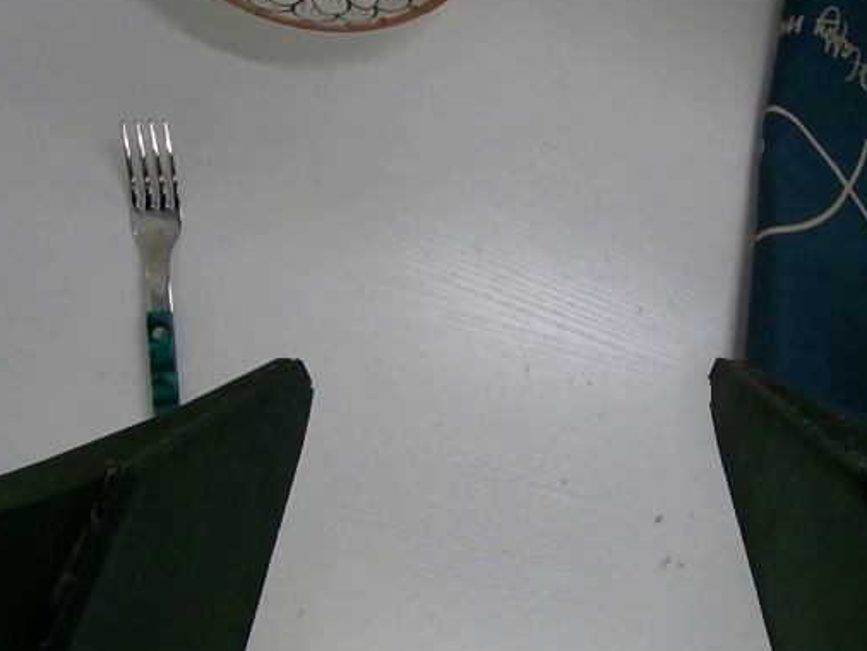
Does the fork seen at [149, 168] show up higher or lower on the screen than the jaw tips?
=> higher
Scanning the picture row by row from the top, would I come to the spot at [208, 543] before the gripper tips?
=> no
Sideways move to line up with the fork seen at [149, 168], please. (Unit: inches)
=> left by 7.9
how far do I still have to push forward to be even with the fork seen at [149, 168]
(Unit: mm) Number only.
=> 198
